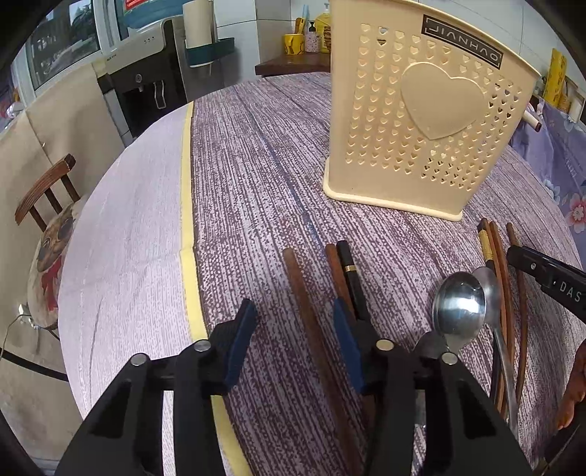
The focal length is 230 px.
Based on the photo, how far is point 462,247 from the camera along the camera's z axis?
0.146 meters

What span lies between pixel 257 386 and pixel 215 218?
0.404ft

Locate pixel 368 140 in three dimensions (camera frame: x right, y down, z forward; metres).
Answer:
(0.048, -0.067, 0.128)

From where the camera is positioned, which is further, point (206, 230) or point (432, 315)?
point (206, 230)

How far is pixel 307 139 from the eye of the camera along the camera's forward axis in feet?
0.748

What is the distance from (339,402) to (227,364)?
0.223 ft

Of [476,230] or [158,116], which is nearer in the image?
[476,230]

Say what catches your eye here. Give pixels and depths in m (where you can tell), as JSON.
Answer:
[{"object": "cream perforated utensil holder", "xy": [428, 121], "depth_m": 0.101}, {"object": "water dispenser", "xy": [146, 73]}, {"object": "wooden chair", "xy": [44, 190]}]

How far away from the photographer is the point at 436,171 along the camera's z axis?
13.2cm

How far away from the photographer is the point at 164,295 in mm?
131

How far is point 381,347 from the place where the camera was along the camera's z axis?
71mm

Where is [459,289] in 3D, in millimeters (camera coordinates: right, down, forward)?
(100, 26, 107)

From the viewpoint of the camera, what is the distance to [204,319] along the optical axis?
0.401ft

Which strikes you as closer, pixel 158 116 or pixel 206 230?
pixel 206 230

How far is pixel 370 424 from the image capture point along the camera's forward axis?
8.6 cm

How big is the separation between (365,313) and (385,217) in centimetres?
8.0

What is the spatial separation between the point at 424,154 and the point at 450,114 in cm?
3.6

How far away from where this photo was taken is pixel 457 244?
0.148 meters
